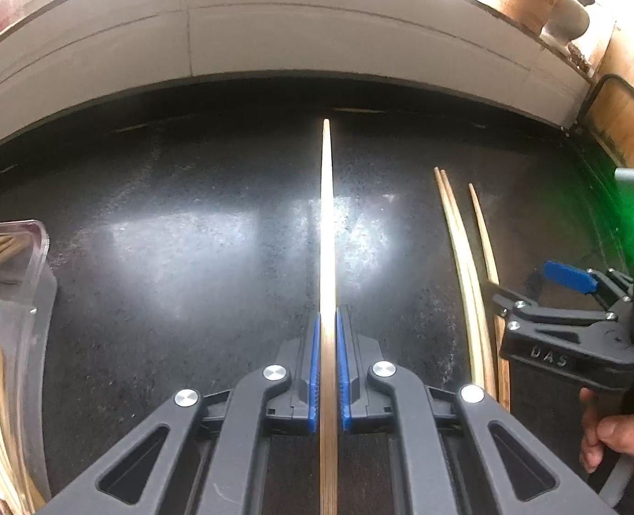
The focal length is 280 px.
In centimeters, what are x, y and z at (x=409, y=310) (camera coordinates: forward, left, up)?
(16.7, -5.7, -3.3)

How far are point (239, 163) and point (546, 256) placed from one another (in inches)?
11.76

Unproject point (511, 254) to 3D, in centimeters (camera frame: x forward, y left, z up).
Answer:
(20.6, -17.0, 0.1)

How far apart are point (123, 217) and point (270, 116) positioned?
167mm

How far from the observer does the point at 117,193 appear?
18.2 centimetres

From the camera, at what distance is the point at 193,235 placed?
174 mm

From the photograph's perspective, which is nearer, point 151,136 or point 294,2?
point 294,2

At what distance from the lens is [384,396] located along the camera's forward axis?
0.239ft

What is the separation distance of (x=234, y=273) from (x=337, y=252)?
6.6 cm

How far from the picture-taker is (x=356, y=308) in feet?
0.54

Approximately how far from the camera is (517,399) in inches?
5.54

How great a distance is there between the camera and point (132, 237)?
16.5 cm

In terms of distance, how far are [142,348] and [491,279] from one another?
237mm

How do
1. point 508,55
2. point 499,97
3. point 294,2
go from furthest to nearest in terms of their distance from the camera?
point 499,97 > point 508,55 > point 294,2

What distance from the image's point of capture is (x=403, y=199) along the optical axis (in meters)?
0.22

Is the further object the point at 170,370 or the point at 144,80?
the point at 144,80

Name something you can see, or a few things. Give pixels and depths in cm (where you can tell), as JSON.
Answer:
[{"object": "wooden chopstick", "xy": [328, 233], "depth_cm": 15.0}, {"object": "white tiled wall", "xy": [277, 30], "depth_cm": 19.9}, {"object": "clear plastic container", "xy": [23, 251]}]

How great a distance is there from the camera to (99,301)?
13.9cm
